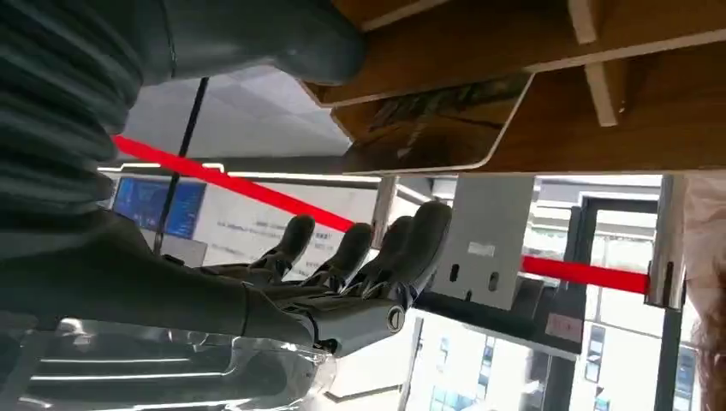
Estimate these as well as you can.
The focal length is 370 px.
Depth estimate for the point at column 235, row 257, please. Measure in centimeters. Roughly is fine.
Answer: 446
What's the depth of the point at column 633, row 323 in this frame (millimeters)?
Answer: 2998
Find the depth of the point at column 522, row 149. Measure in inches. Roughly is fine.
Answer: 5
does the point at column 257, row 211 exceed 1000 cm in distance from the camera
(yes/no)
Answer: no
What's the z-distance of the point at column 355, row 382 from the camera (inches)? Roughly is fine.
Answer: 129
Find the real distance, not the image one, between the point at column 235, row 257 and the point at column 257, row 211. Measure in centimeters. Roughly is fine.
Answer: 63
